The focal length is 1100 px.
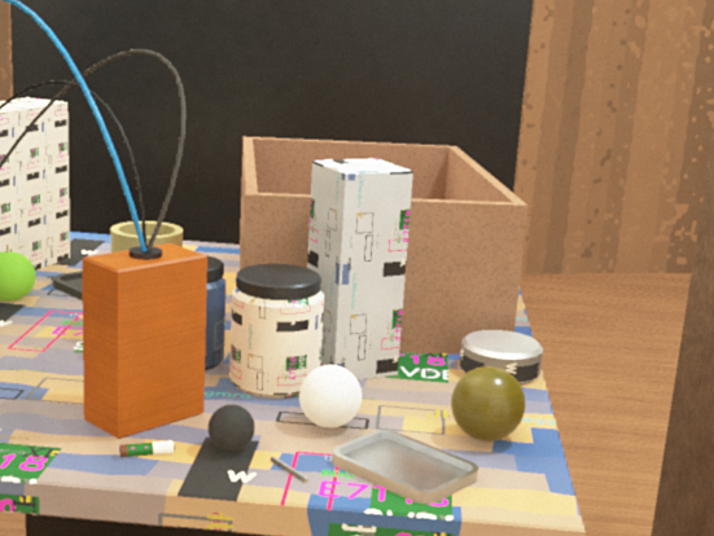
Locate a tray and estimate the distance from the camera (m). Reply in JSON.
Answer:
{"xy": [406, 466], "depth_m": 0.916}

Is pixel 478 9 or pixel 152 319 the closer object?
pixel 152 319

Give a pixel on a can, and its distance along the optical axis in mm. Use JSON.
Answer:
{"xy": [502, 354], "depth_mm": 1115}

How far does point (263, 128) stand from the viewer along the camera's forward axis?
6.048ft

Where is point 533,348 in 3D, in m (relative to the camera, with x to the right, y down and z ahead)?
(0.183, 0.084, 1.135)

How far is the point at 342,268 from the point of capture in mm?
1070

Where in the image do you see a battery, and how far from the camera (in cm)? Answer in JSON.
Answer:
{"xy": [147, 448], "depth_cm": 90.8}

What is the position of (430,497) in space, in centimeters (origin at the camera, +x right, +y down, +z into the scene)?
(5.8, 18.1, 85.8)

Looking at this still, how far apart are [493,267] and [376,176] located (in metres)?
0.201

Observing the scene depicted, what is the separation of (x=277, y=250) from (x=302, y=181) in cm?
39.1

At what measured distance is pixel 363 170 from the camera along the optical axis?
1.067m

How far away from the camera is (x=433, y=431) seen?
99.8 cm

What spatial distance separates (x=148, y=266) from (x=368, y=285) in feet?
0.824

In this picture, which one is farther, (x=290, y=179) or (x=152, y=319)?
(x=290, y=179)

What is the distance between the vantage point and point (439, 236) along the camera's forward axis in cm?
117.3

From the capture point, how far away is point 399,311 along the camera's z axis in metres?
1.115

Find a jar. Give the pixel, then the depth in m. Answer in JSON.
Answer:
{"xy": [275, 329], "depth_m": 1.028}

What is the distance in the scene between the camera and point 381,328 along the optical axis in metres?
1.110

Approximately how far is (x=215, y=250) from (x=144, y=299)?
663 mm

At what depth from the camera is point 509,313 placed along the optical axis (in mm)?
1205

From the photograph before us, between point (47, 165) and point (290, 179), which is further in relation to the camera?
point (290, 179)
